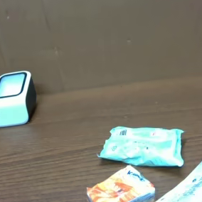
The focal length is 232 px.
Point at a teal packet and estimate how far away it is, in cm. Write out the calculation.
Position in the image: (142, 145)
Endpoints: (103, 146), (182, 148)
Size in pixels = √((182 - 103)² + (148 - 146)²) = 79 px
Real size ≈ 12.0 cm
Distance = focal length × real size / size in pixels = 232 × 12.0 / 79 = 35.2 cm
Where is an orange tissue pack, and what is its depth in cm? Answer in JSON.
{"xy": [121, 193], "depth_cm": 27.7}
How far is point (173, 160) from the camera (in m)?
0.318
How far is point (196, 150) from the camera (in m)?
0.359
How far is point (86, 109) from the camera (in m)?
0.540
